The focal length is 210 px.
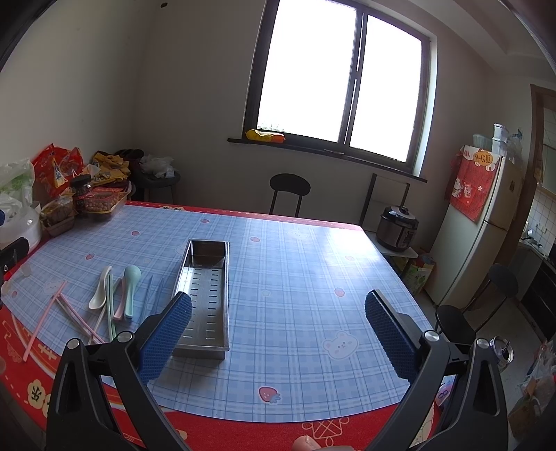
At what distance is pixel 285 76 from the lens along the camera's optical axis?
1.194 meters

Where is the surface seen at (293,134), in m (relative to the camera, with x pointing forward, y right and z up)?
(1.388, 0.120, 0.678)

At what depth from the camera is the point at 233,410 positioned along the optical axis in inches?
7.71

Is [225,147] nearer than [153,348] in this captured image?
No

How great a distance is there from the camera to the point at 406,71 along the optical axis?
114.7cm

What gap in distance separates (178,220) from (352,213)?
130.3 cm

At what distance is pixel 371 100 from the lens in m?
1.287

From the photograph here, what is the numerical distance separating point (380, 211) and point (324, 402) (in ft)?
5.196

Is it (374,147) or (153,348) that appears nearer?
(153,348)

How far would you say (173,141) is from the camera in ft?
4.069

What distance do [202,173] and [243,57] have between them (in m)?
0.856

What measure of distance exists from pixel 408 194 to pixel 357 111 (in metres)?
0.779

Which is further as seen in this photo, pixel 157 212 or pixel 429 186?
pixel 429 186

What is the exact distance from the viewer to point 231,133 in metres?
1.262

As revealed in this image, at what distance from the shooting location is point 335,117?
1358mm

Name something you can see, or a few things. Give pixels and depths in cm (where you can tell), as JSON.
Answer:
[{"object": "tray", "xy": [205, 288], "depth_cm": 39.4}, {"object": "fridge", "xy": [487, 226]}, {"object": "rice cooker", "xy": [398, 229], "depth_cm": 121.7}]

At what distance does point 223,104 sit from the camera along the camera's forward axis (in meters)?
1.176

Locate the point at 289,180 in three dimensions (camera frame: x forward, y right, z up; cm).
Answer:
(124.3, 7.6, 30.0)
